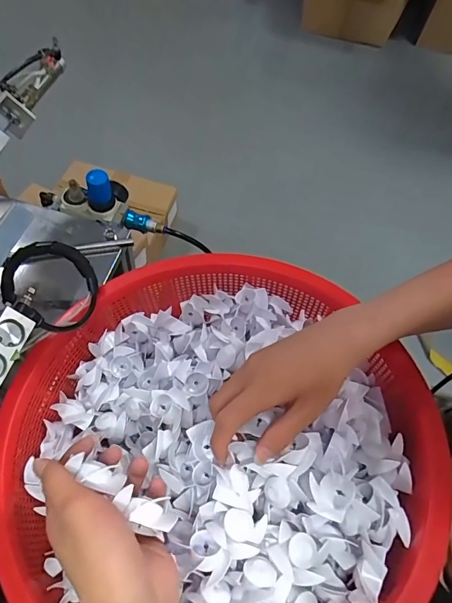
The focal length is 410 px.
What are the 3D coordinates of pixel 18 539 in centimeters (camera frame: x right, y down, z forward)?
(-18.1, 20.7, 32.6)

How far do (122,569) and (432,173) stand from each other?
5.427 ft

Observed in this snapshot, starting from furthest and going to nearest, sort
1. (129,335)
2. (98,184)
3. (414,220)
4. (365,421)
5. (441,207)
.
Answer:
(414,220)
(441,207)
(98,184)
(129,335)
(365,421)

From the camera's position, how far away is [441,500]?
1.116 ft

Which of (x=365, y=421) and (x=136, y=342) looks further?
(x=136, y=342)

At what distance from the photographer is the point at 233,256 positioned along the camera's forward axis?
1.553ft

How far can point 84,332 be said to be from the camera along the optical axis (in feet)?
1.493

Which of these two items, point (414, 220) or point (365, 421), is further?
point (414, 220)

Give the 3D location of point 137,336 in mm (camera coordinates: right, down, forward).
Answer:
(-107, 44, 475)

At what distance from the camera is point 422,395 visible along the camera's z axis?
1.262 ft

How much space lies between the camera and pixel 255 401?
320 millimetres

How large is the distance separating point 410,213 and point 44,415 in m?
1.739

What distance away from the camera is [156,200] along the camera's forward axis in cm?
118.1

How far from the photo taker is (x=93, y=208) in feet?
1.860

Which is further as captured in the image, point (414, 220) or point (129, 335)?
point (414, 220)

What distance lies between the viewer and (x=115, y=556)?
0.717ft

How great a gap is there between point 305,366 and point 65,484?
0.654 feet

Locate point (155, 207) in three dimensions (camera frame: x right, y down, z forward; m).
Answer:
(-0.210, -0.267, 1.193)

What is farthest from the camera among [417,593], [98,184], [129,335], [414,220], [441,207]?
[414,220]

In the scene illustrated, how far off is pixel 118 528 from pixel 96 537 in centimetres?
1.6

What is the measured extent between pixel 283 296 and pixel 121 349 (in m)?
0.197

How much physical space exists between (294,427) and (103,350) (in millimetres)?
237

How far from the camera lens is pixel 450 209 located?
63.68 inches
